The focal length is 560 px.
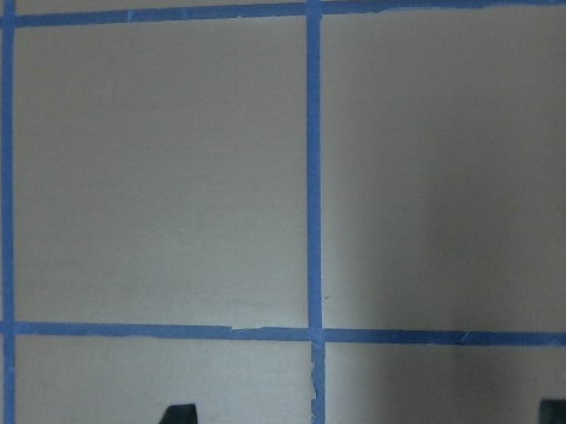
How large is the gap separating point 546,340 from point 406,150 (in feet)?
0.537

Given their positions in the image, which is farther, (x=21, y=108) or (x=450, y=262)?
(x=21, y=108)

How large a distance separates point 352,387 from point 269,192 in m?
0.154

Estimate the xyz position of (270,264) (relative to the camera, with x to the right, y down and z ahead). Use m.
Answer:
(-0.009, 0.039, 0.413)

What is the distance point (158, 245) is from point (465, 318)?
23.3 cm

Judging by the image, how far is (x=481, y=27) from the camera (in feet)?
1.270

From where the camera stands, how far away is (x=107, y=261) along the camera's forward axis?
438mm

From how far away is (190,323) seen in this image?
424mm

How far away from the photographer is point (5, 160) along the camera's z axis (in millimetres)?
456

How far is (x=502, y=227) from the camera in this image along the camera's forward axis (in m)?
0.381

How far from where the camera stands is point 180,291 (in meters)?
0.426

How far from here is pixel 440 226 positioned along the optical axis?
38.9cm

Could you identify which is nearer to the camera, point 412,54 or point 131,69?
point 412,54

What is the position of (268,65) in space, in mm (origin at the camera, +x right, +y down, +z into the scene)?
(-11, -109, 417)

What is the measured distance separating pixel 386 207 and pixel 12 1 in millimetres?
338

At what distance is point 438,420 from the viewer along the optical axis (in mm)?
387

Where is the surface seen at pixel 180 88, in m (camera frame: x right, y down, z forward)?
(-0.077, -0.094, 0.429)

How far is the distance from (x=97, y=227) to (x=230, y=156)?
117mm

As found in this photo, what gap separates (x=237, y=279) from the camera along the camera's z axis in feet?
1.369

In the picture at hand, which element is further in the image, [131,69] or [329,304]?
[131,69]

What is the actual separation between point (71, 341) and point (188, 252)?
0.381 feet
